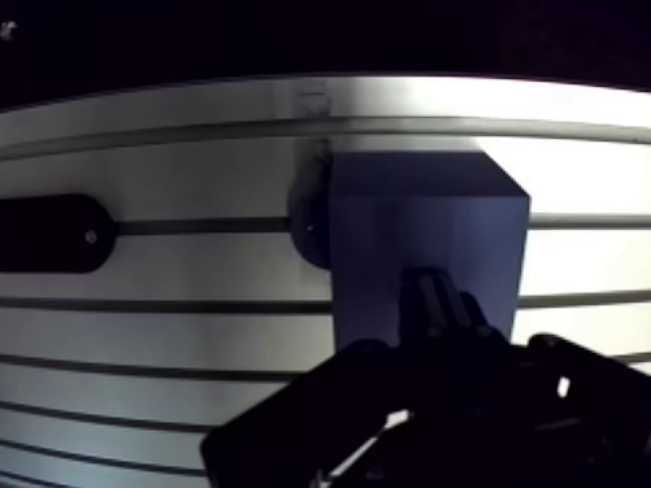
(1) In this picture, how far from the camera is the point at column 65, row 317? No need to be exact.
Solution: Roughly 29 cm from the viewpoint.
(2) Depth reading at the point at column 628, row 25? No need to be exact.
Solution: 20 cm.
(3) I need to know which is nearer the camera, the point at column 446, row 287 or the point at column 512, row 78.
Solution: The nearer one is the point at column 446, row 287.
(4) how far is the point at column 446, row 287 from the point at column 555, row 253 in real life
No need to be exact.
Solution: Around 12 cm.
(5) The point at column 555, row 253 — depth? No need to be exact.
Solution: Looks like 25 cm.
